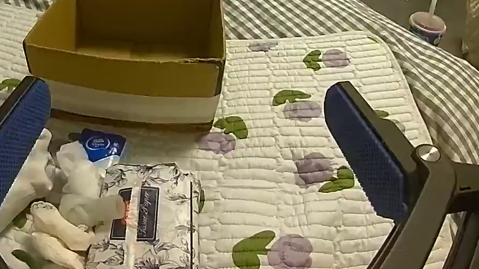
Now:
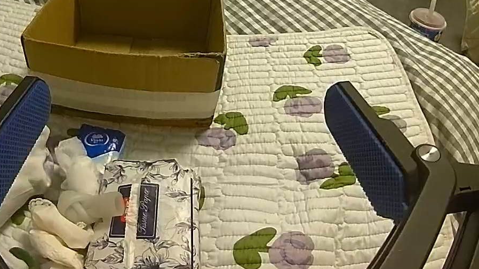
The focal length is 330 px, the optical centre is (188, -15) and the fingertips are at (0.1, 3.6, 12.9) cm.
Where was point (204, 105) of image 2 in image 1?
[204, 110]
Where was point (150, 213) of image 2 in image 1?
[150, 216]
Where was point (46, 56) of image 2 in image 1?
[48, 62]
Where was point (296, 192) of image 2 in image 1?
[295, 195]
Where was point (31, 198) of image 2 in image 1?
[32, 201]
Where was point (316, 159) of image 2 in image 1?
[315, 162]
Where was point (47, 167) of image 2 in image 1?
[48, 171]
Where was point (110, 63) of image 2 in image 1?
[111, 69]
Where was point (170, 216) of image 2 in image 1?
[170, 219]
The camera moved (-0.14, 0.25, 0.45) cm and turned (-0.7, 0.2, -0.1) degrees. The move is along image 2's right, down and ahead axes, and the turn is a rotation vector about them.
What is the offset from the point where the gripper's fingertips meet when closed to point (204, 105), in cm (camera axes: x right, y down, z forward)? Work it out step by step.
Match in image 1: (204, 110)
Lens distortion: small
Without the rotation = (204, 110) rotated by (0.7, -0.2, 0.1) degrees = (203, 105)
Disparity in x = 203 − 204 = -1 px, too small to triangulate
Depth by eye ≈ 34.2 cm
Right of the camera ≈ 1.7 cm
Down from the camera ≈ 13.2 cm
From the fingertips = (right, down, depth) − fingertips = (1.7, 13.2, 34.2) − (0.1, 3.6, 12.9) = (1.6, 9.6, 21.3) cm
Between the fingers? no
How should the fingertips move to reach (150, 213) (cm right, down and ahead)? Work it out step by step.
Match in image 1: (150, 216)
Lens distortion: too large to triangulate
Depth by eye ≈ 20.6 cm
Right of the camera ≈ -2.9 cm
Down from the camera ≈ 17.5 cm
From the fingertips = (right, down, depth) − fingertips = (-2.9, 17.5, 20.6) − (0.1, 3.6, 12.9) = (-3.0, 13.9, 7.7) cm
Between the fingers? no
